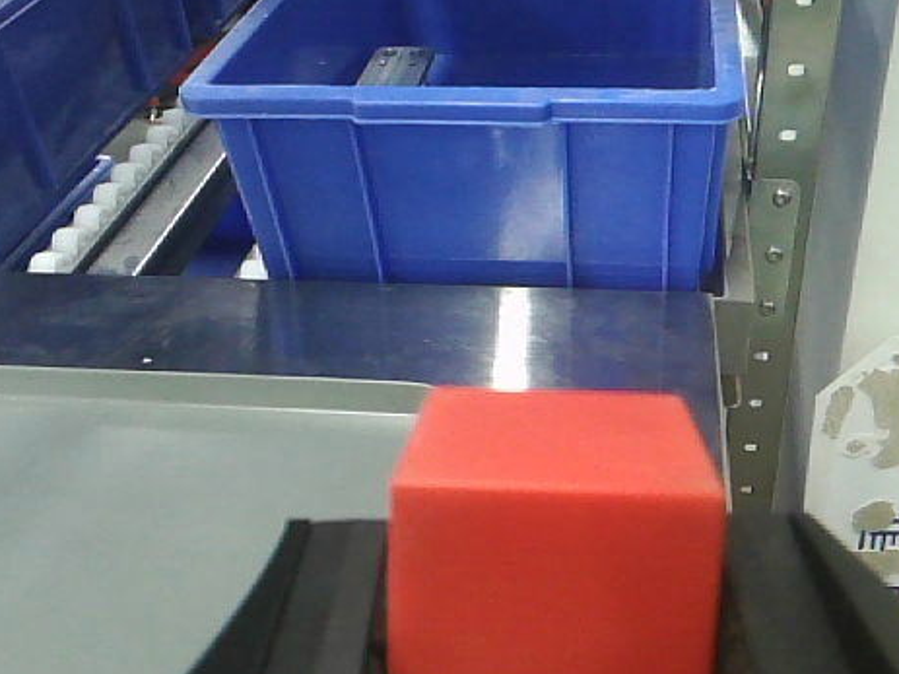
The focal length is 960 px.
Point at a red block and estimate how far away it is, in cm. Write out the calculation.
Location: (558, 533)
Endpoints: (389, 577), (717, 592)
Size in the image = sqrt((717 - 389)^2 + (592 - 577)^2) = 328 px
Physical size ≈ 3.3 cm
Depth = focal length * physical size / size in the image = 960 * 3.3 / 328 = 9.7 cm
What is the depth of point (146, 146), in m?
0.893
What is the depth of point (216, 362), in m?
0.592
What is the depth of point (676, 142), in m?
0.608
